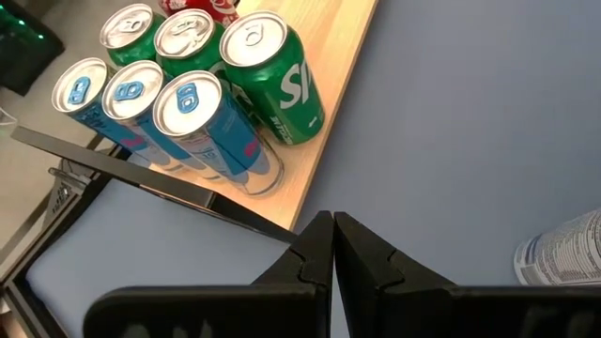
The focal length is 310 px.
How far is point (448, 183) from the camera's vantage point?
12.47 inches

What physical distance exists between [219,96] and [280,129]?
0.297ft

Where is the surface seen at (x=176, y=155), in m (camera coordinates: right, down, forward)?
(-0.113, -0.014, 0.269)

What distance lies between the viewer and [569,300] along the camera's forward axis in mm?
35

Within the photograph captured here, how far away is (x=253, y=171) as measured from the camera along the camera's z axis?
0.867 ft

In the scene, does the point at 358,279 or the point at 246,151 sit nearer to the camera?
the point at 358,279

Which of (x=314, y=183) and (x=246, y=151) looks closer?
(x=246, y=151)

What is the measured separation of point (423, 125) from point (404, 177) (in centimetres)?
6.8

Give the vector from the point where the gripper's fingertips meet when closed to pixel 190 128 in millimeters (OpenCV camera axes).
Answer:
(-84, -48, 90)

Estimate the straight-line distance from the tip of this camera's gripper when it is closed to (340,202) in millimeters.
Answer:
234

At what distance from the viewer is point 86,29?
206.2 cm

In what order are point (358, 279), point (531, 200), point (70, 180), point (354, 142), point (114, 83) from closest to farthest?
point (358, 279) < point (114, 83) < point (531, 200) < point (354, 142) < point (70, 180)

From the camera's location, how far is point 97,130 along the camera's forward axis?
25.5cm

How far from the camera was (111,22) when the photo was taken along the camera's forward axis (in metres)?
0.28

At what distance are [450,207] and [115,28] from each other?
36.7cm

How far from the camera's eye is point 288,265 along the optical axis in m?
0.07

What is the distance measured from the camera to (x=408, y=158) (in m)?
0.34

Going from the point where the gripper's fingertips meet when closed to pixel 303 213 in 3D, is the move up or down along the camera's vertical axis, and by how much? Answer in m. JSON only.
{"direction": "down", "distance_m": 0.029}

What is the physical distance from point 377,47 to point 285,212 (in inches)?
10.03

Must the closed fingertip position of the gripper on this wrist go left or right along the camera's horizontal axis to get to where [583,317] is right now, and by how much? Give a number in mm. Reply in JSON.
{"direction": "right", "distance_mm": 23}

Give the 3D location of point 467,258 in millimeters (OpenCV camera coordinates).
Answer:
(156, 83, 288)

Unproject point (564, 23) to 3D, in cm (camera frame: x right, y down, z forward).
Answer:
(29.9, -17.0, 34.5)

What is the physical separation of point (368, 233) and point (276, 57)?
0.570ft

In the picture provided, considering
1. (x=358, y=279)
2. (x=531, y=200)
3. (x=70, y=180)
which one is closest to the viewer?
(x=358, y=279)

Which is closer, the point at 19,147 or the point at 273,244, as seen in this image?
the point at 273,244

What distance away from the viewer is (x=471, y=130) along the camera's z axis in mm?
330

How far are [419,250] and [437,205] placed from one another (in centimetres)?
5.0
